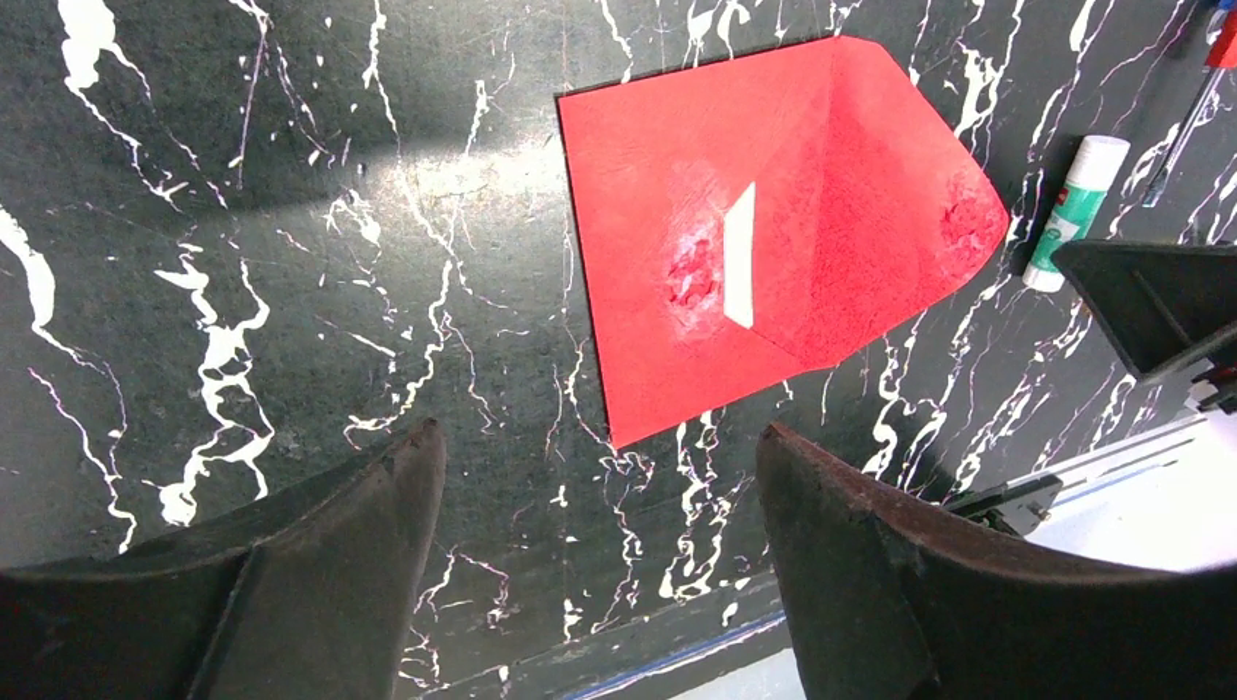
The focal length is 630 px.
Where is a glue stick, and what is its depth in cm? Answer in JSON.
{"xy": [1106, 149], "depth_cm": 31.0}
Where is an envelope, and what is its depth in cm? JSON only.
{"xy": [792, 215], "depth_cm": 27.0}
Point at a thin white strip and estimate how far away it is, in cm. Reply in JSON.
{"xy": [740, 218], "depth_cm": 25.9}
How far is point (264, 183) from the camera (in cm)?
18.9
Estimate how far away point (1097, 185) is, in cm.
31.7
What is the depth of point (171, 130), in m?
0.17
